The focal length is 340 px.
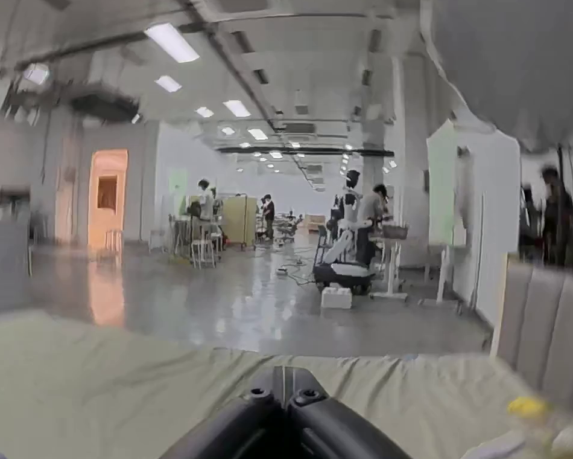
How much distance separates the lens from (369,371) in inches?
41.80

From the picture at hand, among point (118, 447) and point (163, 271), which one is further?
point (163, 271)

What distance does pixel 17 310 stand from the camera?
7.553ft

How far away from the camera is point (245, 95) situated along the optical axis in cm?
768.0

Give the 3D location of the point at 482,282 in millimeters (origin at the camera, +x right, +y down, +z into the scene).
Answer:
(1949, 528, 3029)

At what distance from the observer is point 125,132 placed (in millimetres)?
7209

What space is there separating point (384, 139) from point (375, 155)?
0.481 meters

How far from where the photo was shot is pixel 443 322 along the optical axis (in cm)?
329.0

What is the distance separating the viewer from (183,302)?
3.730 metres

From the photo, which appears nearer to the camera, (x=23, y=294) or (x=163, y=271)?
(x=23, y=294)

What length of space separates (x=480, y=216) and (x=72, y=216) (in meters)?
7.922

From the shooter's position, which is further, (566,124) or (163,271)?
(163,271)

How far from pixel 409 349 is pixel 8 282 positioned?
3.352 meters

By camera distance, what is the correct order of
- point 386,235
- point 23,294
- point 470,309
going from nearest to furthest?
1. point 23,294
2. point 470,309
3. point 386,235

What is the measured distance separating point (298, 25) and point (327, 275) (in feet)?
17.092

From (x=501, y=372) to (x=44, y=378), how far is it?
1.428 metres

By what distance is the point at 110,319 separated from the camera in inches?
112.39

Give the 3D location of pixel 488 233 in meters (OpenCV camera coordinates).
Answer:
(1.952, 0.042, 2.955)

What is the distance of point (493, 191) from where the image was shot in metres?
2.853

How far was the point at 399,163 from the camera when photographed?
19.691 ft

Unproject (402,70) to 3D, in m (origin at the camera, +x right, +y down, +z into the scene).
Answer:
(2.253, -3.071, 5.940)

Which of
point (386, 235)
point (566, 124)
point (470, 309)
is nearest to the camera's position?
point (566, 124)

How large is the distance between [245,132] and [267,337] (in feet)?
20.008
